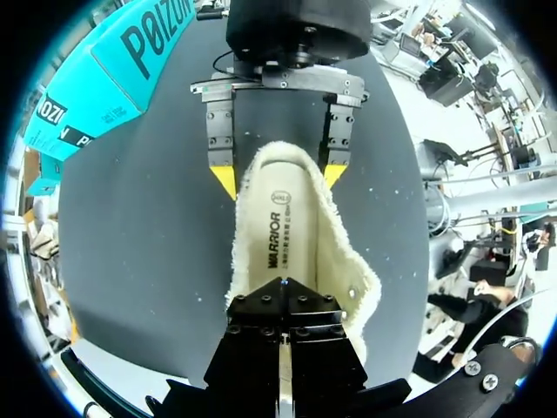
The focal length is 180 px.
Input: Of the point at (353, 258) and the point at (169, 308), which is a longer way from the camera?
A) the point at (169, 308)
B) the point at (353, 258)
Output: A) the point at (169, 308)
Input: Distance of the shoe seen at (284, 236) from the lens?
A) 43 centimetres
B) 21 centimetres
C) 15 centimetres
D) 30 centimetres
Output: C) 15 centimetres
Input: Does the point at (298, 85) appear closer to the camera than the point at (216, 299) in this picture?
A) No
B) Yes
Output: B) Yes
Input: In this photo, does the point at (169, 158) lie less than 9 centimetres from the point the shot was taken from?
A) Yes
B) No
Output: B) No
